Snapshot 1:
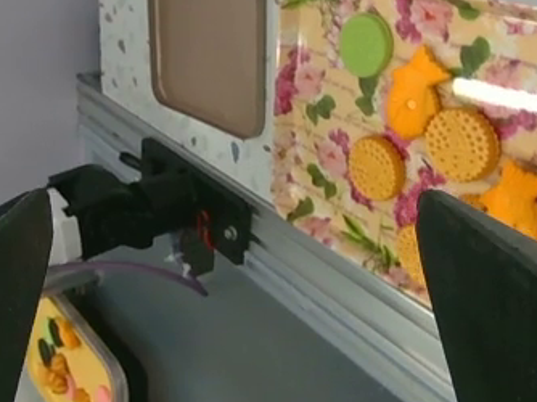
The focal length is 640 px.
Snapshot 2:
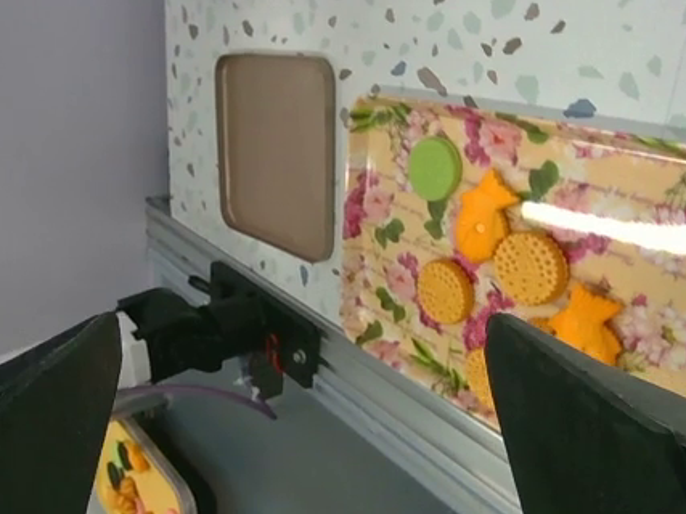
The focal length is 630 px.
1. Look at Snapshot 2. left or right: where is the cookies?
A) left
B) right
B
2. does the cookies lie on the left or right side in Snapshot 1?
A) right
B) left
A
